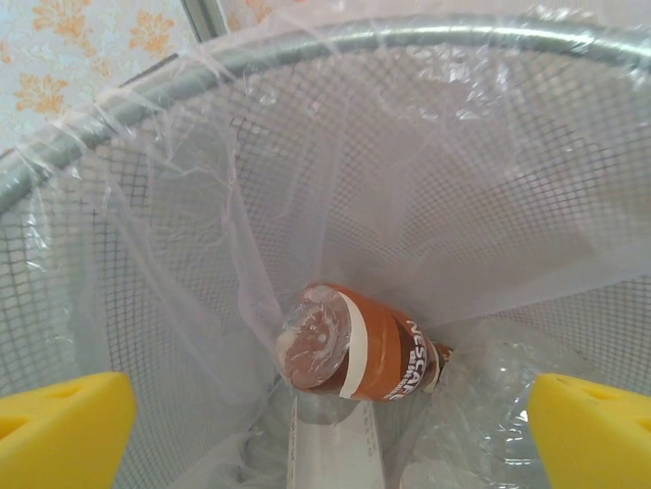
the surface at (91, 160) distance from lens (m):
0.10
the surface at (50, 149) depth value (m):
0.09
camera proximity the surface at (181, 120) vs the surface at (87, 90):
surface at (181, 120)
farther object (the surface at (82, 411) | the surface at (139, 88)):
surface at (139, 88)
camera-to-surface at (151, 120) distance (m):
0.10
